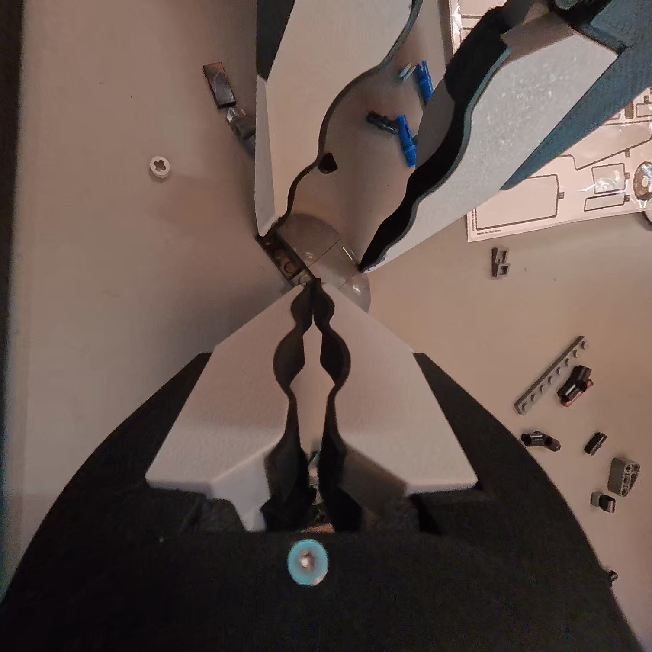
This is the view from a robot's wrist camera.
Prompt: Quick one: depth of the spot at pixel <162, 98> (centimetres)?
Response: Roughly 13.7 cm from the viewpoint.

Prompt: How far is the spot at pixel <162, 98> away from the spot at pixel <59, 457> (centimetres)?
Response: Best guess: 15.1 cm.

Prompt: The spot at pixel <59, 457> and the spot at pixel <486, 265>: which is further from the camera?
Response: That would be the spot at pixel <486, 265>.

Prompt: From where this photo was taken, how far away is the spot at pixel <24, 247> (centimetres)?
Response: About 12.7 cm.

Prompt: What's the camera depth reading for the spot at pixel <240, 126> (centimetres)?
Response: The depth is 14.2 cm.

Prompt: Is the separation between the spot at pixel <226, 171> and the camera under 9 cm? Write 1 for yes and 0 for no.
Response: 0

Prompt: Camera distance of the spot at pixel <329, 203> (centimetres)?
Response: Its depth is about 16.5 cm.

